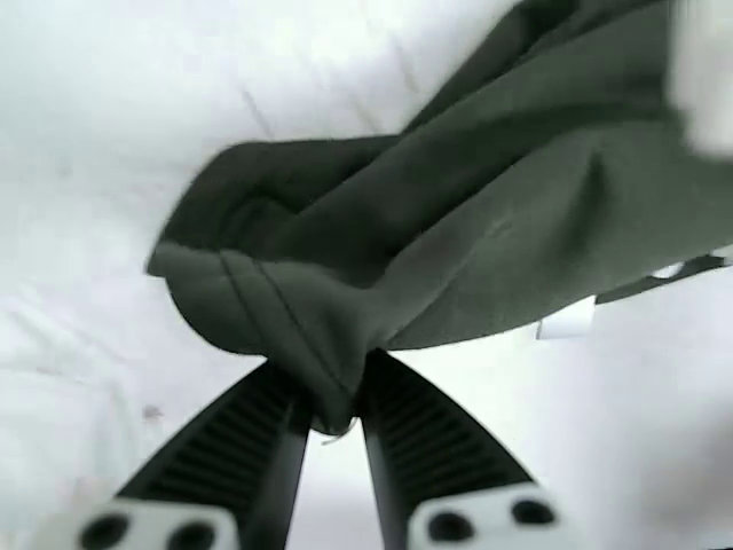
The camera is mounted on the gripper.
> For this image, determine the depth of the surface at (455, 520).
0.074 m
> Estimate the true distance between the surface at (408, 133) and the surface at (233, 413).
0.107 m
> Seen from the camera, which is farther off, the surface at (726, 461) or the surface at (18, 210)?
the surface at (726, 461)
